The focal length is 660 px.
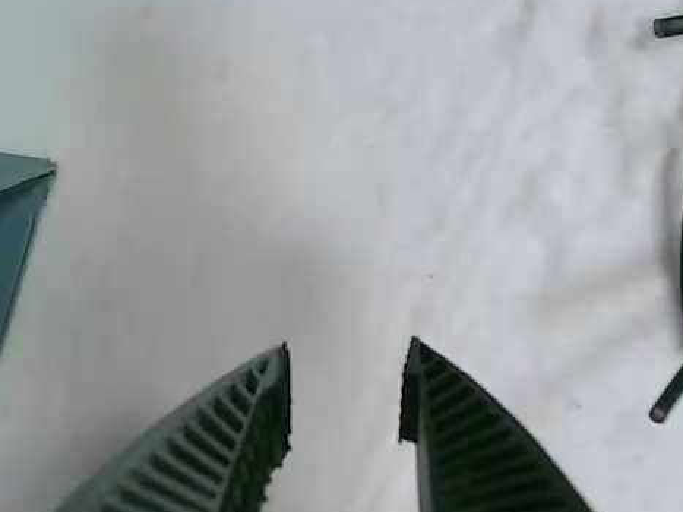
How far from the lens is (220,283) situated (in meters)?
0.193

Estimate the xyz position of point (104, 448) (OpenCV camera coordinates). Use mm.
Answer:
(-68, 55, 191)

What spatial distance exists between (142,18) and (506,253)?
0.140 meters

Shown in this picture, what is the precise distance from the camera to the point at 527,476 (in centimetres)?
9.2

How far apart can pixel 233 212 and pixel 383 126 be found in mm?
52

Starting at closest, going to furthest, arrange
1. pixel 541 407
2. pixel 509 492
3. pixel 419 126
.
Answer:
1. pixel 509 492
2. pixel 541 407
3. pixel 419 126

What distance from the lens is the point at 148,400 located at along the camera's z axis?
0.626 ft

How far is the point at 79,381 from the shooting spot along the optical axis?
0.642 ft

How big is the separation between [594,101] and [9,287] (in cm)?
18.3

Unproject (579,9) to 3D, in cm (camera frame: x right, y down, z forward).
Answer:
(6.8, -7.0, 18.9)

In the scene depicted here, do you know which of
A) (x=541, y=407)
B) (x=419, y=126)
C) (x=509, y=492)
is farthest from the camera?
(x=419, y=126)

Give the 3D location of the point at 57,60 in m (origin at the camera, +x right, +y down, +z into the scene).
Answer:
(-0.095, -0.065, 0.219)

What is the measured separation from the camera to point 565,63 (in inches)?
7.35

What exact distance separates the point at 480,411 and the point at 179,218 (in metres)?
0.122

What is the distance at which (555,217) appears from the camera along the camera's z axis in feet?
0.587

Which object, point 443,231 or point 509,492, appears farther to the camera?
point 443,231

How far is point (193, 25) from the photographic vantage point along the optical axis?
21.2 cm

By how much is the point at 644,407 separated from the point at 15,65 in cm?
21.9

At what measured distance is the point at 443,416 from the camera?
107mm

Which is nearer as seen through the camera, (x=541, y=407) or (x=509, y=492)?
(x=509, y=492)

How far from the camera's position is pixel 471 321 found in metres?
0.178

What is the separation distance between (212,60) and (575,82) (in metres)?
0.109

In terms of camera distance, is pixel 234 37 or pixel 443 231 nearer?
pixel 443 231
